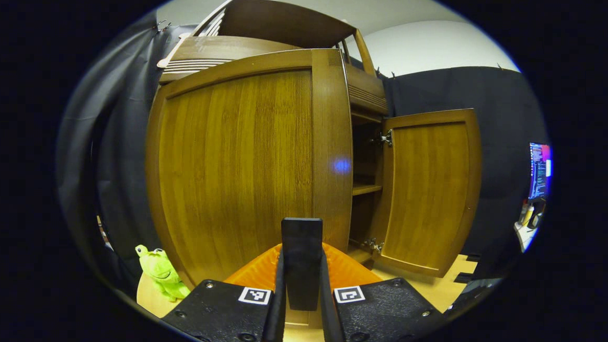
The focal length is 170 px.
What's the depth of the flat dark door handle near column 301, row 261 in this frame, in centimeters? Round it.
Around 10 centimeters.

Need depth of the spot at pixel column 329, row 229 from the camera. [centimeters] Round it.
15 centimeters.

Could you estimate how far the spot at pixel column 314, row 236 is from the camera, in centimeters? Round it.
Close to 11 centimeters.

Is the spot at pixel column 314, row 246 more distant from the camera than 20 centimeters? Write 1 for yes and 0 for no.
0

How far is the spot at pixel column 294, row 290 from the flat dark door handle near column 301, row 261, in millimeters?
I'd say 37 millimeters.

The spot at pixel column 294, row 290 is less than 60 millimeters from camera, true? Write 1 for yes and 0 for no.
0

